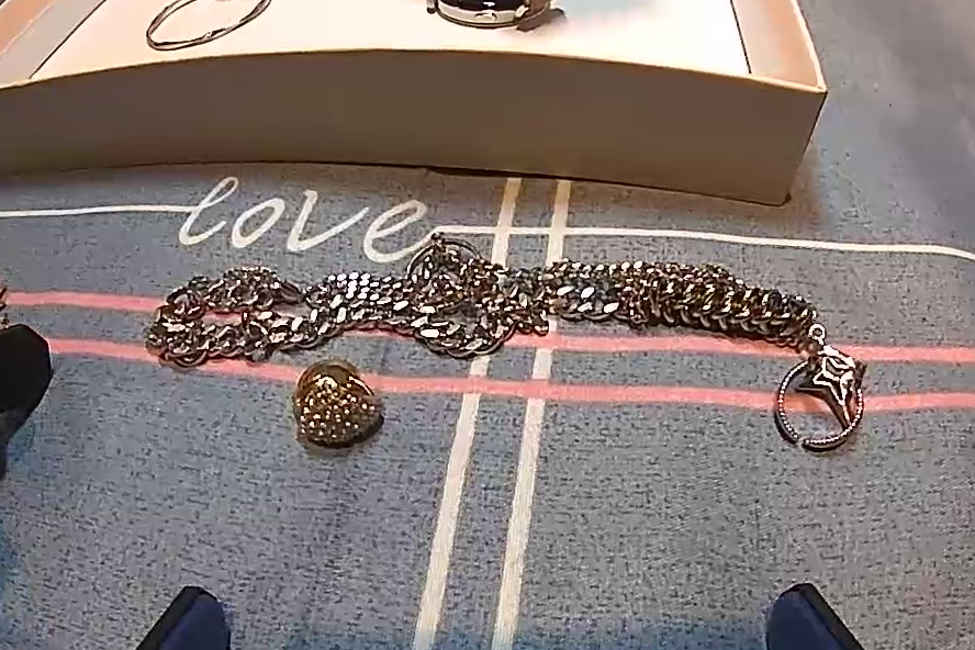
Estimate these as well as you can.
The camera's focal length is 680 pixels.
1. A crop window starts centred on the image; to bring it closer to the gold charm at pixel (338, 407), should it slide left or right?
Left
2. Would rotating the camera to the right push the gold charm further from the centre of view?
Yes
